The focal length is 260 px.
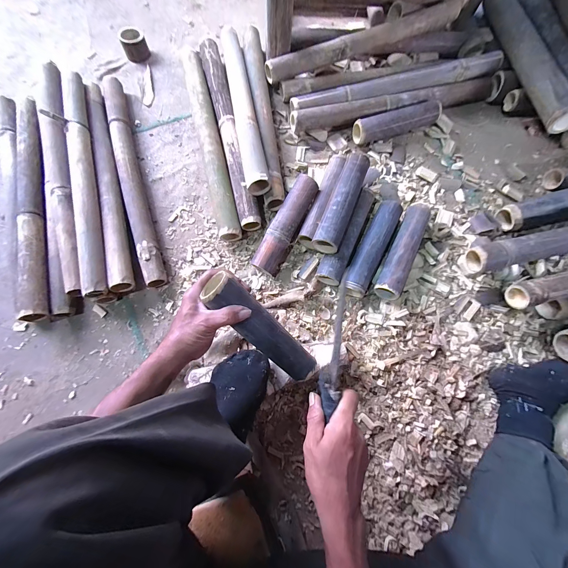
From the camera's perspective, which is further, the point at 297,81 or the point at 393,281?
the point at 297,81

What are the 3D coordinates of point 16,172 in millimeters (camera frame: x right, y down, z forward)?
(-666, -278, 638)

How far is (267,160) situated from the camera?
662mm

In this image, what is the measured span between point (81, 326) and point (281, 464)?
1.779ft

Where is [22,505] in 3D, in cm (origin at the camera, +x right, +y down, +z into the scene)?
(-11.4, 9.6, 11.1)

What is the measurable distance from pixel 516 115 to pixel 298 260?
2.840ft

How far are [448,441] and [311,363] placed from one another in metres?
0.350

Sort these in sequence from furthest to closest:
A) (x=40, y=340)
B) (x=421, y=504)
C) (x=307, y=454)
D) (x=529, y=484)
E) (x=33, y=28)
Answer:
(x=33, y=28) > (x=40, y=340) > (x=421, y=504) > (x=529, y=484) > (x=307, y=454)

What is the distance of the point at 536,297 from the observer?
0.520 meters

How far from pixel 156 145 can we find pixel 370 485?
39.43 inches

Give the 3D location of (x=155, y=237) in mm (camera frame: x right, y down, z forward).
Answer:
(-321, -115, 639)

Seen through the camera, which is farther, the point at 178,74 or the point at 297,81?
the point at 178,74

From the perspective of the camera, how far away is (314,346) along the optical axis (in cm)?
54.6

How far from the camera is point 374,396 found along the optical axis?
0.576 meters

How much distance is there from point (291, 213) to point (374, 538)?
69.6 centimetres

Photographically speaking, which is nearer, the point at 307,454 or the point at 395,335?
the point at 307,454

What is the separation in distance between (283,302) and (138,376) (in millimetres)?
335

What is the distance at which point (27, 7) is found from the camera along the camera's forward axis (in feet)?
2.873

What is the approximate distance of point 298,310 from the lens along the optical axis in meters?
0.614

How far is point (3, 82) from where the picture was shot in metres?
0.781

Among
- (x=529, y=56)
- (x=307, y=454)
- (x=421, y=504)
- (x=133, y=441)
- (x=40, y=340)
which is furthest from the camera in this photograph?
(x=529, y=56)

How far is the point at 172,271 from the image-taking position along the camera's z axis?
63.2 cm

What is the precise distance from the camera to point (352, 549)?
28.1 centimetres
